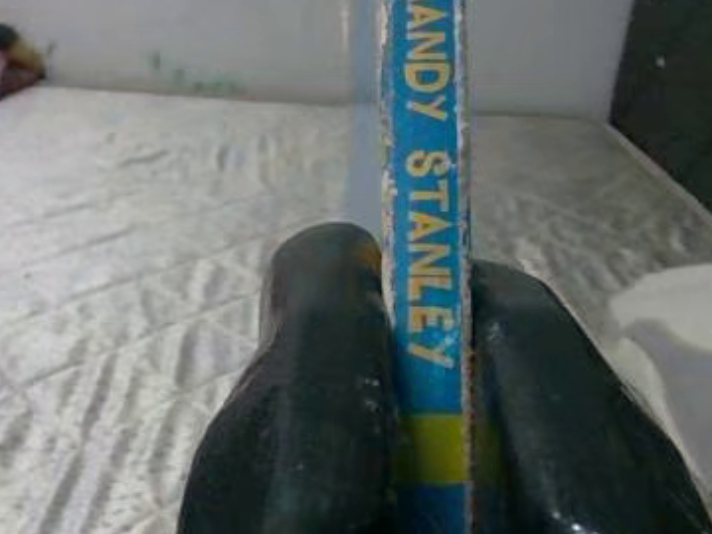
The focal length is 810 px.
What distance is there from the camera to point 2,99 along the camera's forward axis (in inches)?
50.39

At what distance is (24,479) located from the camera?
1.917 feet

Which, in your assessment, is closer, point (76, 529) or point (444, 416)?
point (444, 416)

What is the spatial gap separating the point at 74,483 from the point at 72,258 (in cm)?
33.9

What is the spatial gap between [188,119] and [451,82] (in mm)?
1256

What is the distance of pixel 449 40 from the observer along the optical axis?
0.08 metres

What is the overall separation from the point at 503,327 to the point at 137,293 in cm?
77.8

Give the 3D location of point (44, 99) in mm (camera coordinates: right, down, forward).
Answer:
(-504, -271, 1290)

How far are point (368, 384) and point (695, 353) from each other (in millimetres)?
660

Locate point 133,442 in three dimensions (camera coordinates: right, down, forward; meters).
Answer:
(-0.172, 0.135, 0.630)

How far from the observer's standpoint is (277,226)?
0.97m

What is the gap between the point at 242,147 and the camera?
1190mm

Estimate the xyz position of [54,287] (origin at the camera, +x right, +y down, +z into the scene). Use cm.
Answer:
(-30.3, 2.1, 81.0)

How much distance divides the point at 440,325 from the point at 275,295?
0.02 meters

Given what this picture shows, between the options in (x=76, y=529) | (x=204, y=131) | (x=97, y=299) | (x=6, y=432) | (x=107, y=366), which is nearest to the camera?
(x=76, y=529)

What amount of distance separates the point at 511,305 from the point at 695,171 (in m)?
1.19

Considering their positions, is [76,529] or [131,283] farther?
[131,283]

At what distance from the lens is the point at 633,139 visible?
1343 mm

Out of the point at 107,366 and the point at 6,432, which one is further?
the point at 107,366

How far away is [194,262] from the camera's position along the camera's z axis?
34.62 inches

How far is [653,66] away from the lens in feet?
4.21

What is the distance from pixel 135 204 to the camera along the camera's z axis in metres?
0.99

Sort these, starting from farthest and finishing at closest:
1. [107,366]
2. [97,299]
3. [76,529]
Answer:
1. [97,299]
2. [107,366]
3. [76,529]
